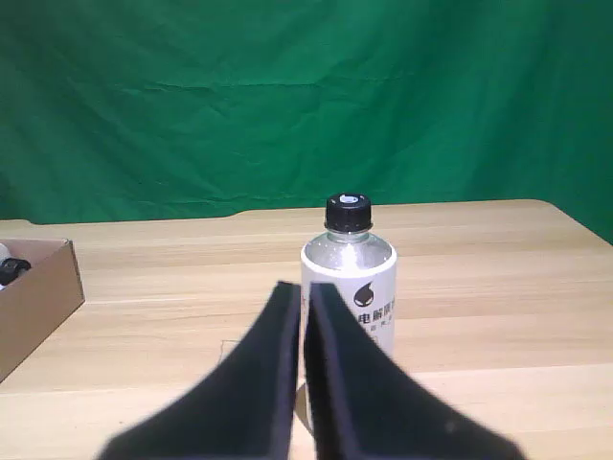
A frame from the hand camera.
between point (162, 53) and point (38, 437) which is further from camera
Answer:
point (162, 53)
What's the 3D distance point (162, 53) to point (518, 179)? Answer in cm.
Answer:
around 78.1 centimeters
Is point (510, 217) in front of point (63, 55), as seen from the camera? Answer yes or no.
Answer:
yes
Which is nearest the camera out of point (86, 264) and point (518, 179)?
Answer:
point (86, 264)
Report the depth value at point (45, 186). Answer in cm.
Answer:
around 104.5 centimeters
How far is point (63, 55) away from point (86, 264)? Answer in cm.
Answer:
around 52.8 centimeters
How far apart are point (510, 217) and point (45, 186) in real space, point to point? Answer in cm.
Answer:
around 94.3 centimeters
